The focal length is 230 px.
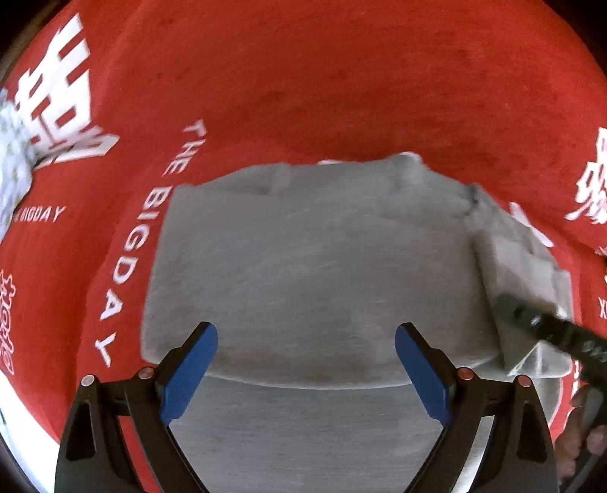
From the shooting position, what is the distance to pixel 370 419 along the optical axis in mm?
133

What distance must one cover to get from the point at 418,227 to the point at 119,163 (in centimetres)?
40.7

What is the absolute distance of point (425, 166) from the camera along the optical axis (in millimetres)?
221

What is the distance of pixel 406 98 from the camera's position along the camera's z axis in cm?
16.6

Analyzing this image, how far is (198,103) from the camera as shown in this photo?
204 millimetres

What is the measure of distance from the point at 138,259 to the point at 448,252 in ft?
0.962

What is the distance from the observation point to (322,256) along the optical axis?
17.0 cm

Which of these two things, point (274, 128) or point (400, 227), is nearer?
point (400, 227)

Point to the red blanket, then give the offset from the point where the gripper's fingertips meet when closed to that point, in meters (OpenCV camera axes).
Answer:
(303, 76), offset (-0.001, -0.201, 0.036)

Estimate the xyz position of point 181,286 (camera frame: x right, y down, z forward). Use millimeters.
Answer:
(-89, 20, 152)

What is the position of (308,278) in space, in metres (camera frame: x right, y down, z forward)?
(0.002, 0.014, 0.162)

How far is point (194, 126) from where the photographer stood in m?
0.243

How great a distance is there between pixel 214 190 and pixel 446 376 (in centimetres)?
21.2

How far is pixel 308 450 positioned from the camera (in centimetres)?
12.3

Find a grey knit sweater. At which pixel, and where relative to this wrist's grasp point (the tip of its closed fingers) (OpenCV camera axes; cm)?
[311,273], offset (0.5, -2.4, 3.4)

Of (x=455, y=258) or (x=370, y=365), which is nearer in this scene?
(x=370, y=365)

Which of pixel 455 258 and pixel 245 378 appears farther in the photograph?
pixel 455 258

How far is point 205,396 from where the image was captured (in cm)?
13.7

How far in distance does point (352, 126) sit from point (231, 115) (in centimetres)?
13.5

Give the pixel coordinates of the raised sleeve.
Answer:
(520, 261)
